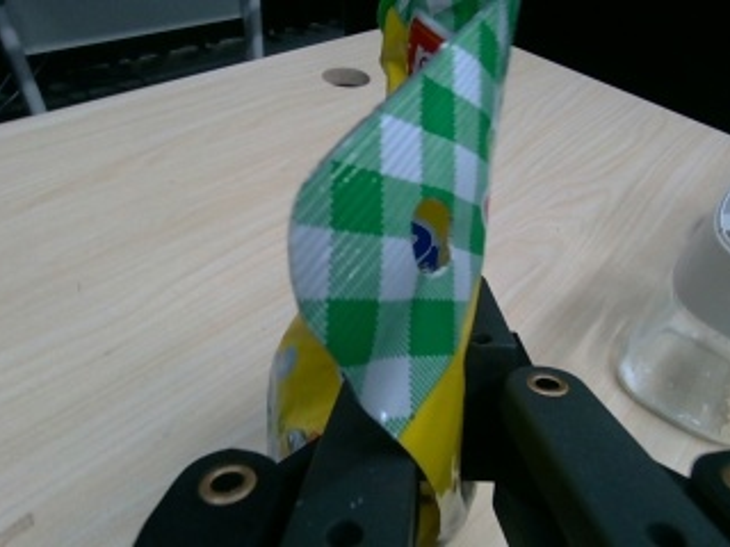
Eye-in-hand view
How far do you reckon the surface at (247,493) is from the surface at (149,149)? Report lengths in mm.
389 mm
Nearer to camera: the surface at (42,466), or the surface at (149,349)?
the surface at (42,466)
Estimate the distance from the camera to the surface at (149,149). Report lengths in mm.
394 mm
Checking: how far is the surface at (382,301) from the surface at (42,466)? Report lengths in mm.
223 mm
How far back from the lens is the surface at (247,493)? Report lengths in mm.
57 mm
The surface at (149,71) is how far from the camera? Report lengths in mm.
2030 mm
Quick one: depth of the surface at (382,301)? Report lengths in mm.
57 mm
